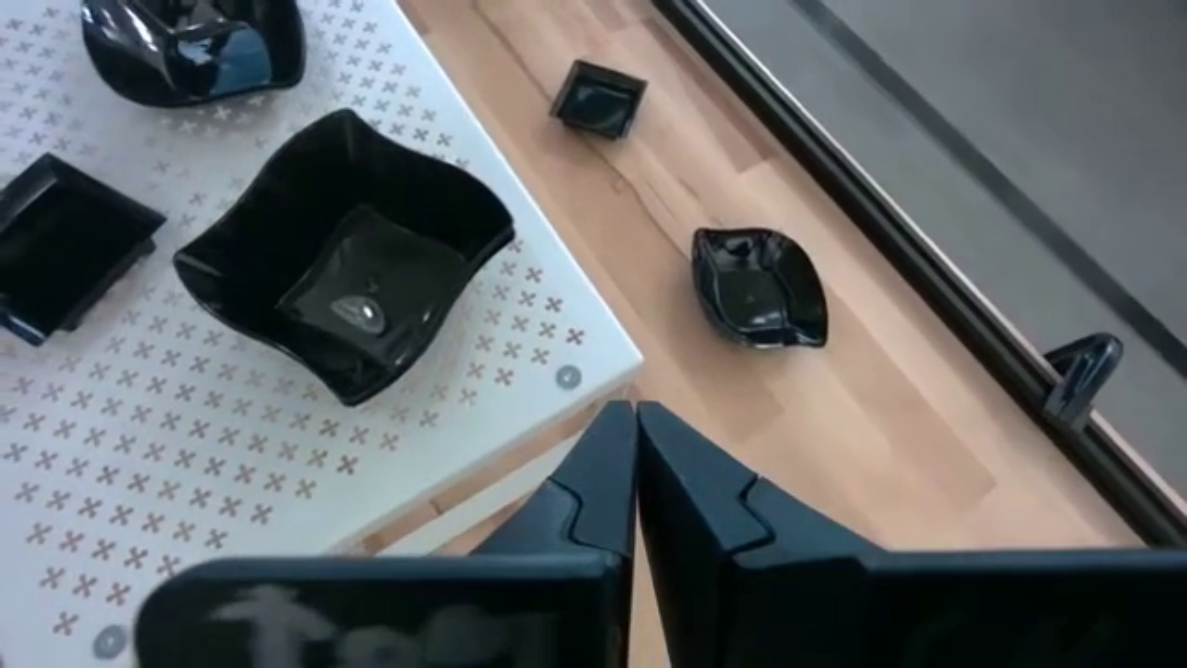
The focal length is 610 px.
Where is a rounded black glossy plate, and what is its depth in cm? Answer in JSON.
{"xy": [761, 294], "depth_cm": 39.9}
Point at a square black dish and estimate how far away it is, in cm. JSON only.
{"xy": [76, 229], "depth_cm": 23.1}
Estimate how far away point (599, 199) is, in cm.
45.0
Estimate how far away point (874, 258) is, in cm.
44.2
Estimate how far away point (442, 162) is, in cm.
21.8
